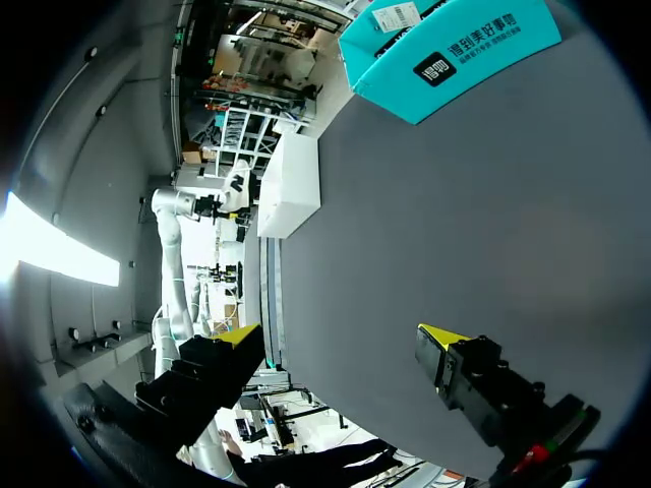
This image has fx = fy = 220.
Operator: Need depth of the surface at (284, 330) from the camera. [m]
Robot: 0.988 metres
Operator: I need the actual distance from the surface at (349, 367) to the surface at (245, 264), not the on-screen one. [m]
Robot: 2.252 metres
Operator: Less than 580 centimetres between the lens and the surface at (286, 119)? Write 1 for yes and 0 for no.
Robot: 1
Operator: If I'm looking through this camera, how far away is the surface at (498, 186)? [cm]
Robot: 22.9 centimetres
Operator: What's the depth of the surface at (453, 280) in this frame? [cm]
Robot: 29.3 centimetres
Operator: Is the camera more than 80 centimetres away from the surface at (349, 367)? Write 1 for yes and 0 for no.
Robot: 0
